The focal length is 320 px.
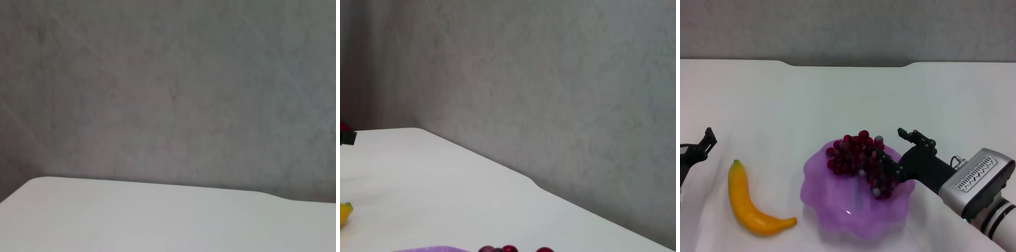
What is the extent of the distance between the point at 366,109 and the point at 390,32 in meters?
0.33

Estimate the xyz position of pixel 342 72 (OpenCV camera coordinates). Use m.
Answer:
(-0.695, -0.225, 1.320)

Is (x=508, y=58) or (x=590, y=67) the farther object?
(x=508, y=58)

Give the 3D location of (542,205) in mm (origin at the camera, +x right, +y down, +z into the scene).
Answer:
(59, 150, 605)

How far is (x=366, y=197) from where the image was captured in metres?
0.52

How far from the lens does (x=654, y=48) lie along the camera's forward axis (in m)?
0.52

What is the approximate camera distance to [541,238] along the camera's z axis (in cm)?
49.9

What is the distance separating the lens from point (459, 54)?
33.02 inches

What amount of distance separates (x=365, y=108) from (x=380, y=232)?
904 millimetres

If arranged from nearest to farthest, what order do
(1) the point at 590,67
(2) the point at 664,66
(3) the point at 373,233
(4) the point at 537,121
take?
1. (3) the point at 373,233
2. (2) the point at 664,66
3. (1) the point at 590,67
4. (4) the point at 537,121

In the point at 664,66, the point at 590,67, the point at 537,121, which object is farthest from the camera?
the point at 537,121

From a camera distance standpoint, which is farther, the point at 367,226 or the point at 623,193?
the point at 623,193

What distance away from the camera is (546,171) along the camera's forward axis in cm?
68.2

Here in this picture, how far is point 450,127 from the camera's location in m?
0.89

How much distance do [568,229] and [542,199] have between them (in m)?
0.10

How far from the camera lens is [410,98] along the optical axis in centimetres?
101.2

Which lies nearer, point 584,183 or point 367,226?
point 367,226

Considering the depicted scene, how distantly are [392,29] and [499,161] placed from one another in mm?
599

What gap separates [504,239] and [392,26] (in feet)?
2.75

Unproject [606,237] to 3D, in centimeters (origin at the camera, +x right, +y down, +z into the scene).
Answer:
(15.8, 18.4, 53.4)

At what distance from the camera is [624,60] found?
21.76 inches

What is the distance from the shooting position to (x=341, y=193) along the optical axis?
51.9cm

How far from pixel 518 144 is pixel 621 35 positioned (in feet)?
1.04
